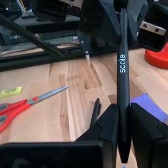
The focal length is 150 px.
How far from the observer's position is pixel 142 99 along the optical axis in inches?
11.74

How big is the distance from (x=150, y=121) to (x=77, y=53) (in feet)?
1.495

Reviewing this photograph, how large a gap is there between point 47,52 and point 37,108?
0.228 m

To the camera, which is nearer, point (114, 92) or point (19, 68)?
point (114, 92)

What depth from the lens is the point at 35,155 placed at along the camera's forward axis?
37 millimetres

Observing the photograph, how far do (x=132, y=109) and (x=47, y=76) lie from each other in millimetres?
377

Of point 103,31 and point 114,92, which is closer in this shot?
point 103,31

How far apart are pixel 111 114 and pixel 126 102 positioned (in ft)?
0.070

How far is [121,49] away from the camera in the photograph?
4.93 inches

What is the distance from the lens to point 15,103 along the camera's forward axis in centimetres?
34.1

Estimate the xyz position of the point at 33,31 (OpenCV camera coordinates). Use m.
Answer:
(-0.238, -0.254, 0.782)

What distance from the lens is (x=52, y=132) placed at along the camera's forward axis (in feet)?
0.895

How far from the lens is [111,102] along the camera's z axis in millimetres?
313

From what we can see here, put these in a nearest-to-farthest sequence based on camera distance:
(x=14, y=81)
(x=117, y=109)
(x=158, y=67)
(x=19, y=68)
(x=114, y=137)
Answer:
1. (x=114, y=137)
2. (x=117, y=109)
3. (x=158, y=67)
4. (x=14, y=81)
5. (x=19, y=68)

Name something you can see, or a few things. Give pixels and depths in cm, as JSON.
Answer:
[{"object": "pen", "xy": [121, 70], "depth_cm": 11.3}]

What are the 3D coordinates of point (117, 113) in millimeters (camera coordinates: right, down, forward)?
(20, 17, 86)

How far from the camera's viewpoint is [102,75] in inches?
16.01

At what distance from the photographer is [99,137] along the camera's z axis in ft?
0.199
